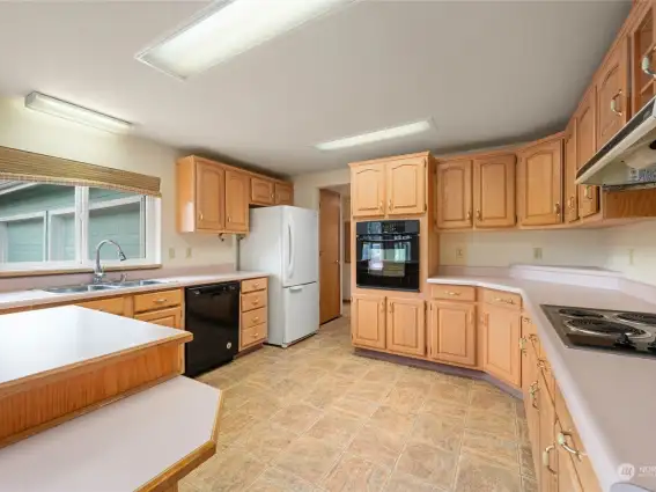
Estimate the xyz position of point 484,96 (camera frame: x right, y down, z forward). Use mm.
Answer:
(1153, -1100, 2170)

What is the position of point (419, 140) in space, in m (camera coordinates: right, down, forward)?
(0.96, -1.11, 3.11)

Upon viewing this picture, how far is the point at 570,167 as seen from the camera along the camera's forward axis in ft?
7.18

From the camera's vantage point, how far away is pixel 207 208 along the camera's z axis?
10.9 feet

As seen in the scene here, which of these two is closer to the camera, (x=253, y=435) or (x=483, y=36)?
(x=483, y=36)

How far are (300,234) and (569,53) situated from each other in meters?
2.92

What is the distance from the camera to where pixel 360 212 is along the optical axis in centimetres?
331

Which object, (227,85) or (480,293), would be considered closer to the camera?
(227,85)

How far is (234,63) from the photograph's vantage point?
179 centimetres

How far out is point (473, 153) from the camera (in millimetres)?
3169

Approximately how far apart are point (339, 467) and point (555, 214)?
246 cm

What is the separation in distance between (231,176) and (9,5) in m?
2.23

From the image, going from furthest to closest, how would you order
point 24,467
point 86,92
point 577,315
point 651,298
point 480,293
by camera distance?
point 480,293 → point 86,92 → point 651,298 → point 577,315 → point 24,467

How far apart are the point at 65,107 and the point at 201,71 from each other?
1251mm

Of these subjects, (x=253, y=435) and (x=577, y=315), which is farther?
(x=253, y=435)

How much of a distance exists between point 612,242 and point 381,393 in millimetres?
2216

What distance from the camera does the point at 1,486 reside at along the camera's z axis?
0.58m

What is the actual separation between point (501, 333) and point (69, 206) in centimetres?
392

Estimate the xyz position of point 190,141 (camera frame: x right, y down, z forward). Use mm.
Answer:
(-1443, -1094, 3150)

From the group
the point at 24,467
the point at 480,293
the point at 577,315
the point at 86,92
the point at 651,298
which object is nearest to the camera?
the point at 24,467

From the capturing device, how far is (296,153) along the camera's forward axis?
3.55m

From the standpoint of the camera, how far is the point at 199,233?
3.48 m

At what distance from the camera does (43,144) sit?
7.92 ft
